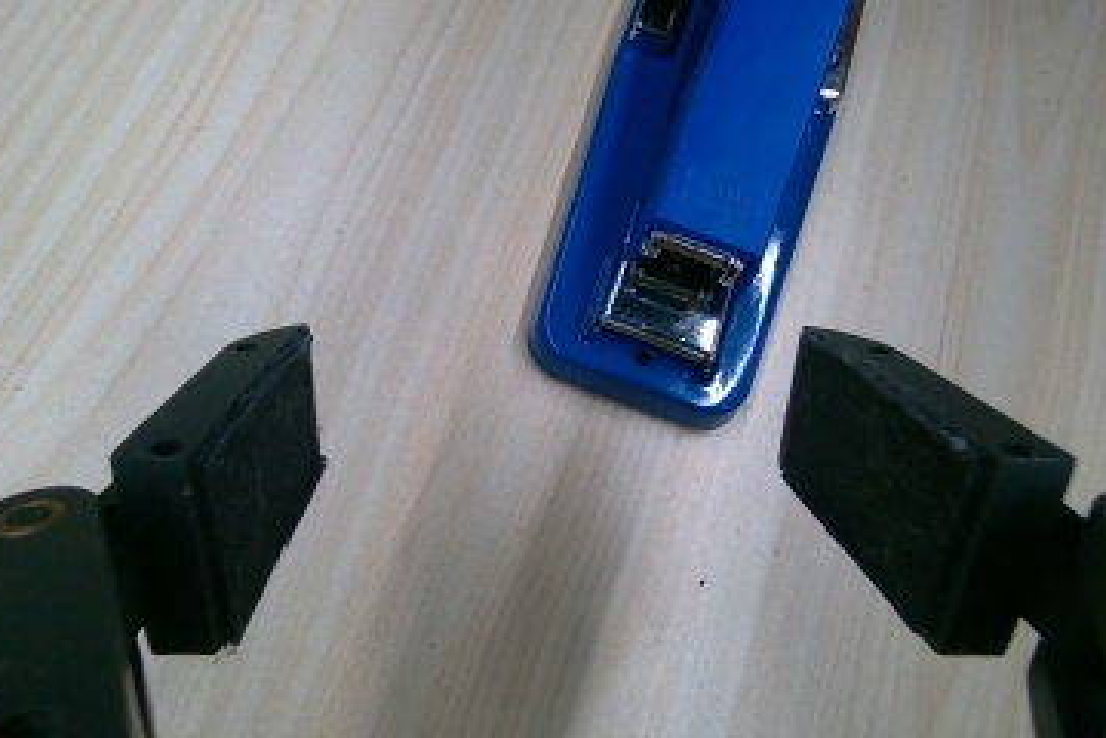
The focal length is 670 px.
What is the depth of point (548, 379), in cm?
15.0
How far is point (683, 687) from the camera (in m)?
0.133
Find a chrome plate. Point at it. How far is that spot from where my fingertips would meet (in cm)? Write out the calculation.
Where the fingertips would meet: at (566, 381), depth ≈ 11.2 cm
Chrome plate: at (671, 287), depth ≈ 13.8 cm
Forward = object depth − fingertip depth = 13.8 − 11.2 = 2.6 cm
Right of the fingertips ≈ 2.4 cm
Down from the fingertips ≈ -1.9 cm
Total distance = √(forward² + right² + down²) = √(2.6² + 2.4² + (-1.9)²) = 4.0 cm
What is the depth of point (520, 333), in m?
0.152
